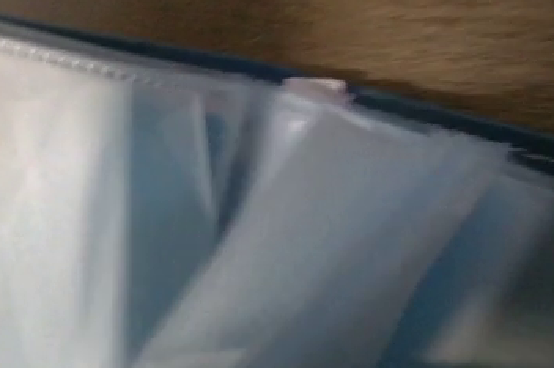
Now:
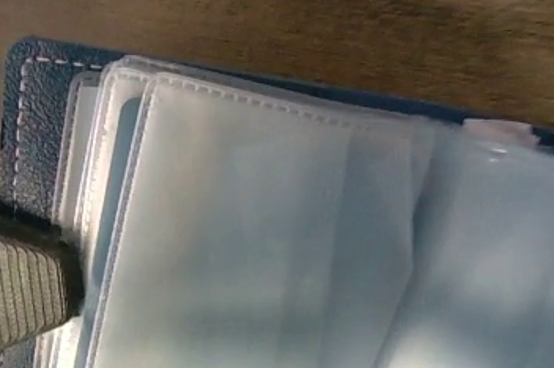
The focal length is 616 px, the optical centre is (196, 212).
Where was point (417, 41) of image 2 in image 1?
out of view
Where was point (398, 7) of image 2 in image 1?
out of view
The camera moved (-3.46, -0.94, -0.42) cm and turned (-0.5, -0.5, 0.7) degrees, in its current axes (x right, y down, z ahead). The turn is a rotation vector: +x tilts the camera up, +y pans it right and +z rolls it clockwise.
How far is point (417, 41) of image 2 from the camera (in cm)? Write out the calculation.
Match in image 1: out of view, so can't triangulate
Estimated depth ≈ 12.1 cm
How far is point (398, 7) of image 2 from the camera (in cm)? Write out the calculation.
Match in image 1: out of view, so can't triangulate
Estimated depth ≈ 12.3 cm
